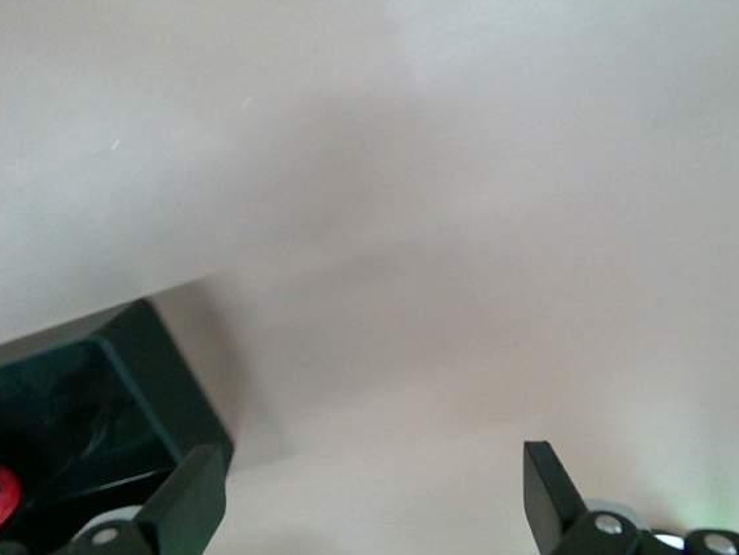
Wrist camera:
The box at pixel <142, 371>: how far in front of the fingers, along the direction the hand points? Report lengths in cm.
31.7 centimeters
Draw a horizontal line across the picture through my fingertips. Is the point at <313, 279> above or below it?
Above
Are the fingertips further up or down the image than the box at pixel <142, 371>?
Down
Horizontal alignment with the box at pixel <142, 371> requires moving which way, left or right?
Left
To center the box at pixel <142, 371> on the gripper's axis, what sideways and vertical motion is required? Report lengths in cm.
Left by 24.1 centimeters, down by 7.7 centimeters
